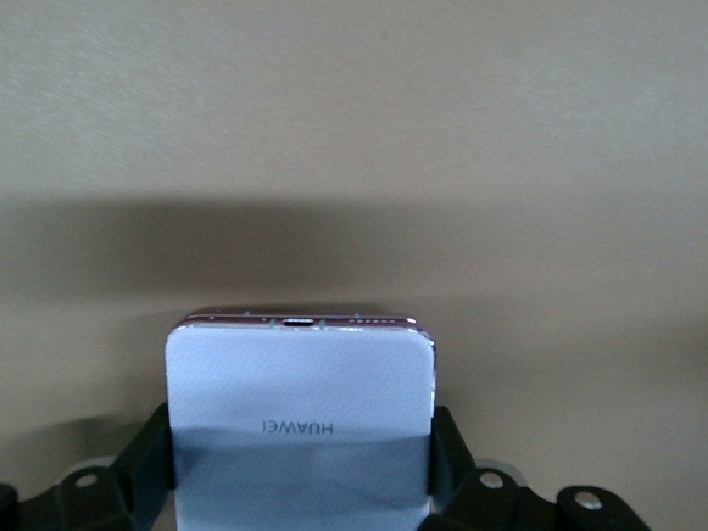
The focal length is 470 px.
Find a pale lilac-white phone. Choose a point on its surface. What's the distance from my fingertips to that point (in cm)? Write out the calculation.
Where the fingertips would meet: at (303, 422), depth ~ 16.4 cm
Pale lilac-white phone: at (300, 414), depth ~ 13.1 cm
Ahead = object depth - fingertip depth = 13.1 - 16.4 = -3.3 cm
Right of the fingertips ~ 0.1 cm
Down from the fingertips ~ -1.5 cm
Distance = sqrt(ahead**2 + right**2 + down**2) = sqrt((-3.3)**2 + 0.1**2 + (-1.5)**2) = 3.6 cm
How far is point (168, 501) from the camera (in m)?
0.150
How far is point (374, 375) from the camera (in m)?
0.129
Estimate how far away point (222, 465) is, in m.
0.134
